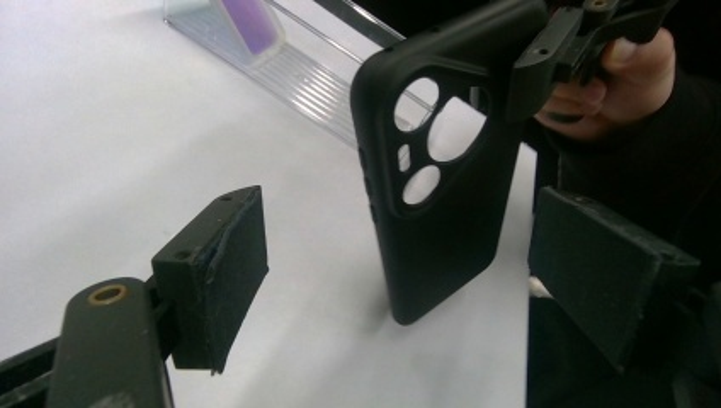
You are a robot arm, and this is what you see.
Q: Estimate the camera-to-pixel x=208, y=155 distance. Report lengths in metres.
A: 0.256 metres.
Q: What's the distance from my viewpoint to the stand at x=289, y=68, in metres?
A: 0.364 metres.
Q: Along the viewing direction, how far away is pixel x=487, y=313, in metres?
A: 0.283 metres.
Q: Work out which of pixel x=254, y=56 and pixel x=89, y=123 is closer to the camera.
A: Pixel x=89, y=123.
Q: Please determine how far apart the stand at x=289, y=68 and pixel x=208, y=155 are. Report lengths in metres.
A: 0.151 metres.
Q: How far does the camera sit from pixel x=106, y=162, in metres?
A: 0.219 metres.
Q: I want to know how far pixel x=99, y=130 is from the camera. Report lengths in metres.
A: 0.230 metres.
